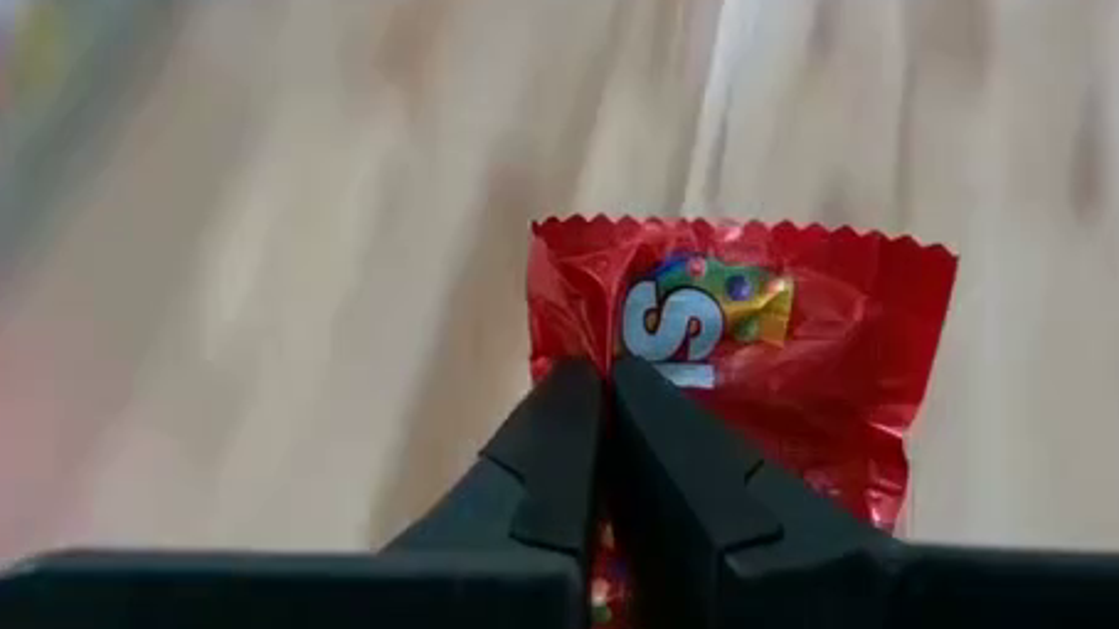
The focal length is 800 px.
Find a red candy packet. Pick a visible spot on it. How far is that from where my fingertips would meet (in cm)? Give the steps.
Where the fingertips would meet: pixel (606, 398), depth ≈ 11.0 cm
Red candy packet: pixel (782, 314), depth ≈ 11.6 cm
Forward = object depth - fingertip depth = 11.6 - 11.0 = 0.6 cm
Right of the fingertips ≈ 2.6 cm
Down from the fingertips ≈ -1.1 cm
Straight-line distance = √(forward² + right² + down²) = √(0.6² + 2.6² + (-1.1)²) = 2.9 cm
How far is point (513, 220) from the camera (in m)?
0.35
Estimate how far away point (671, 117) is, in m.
0.38
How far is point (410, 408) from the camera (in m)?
0.31
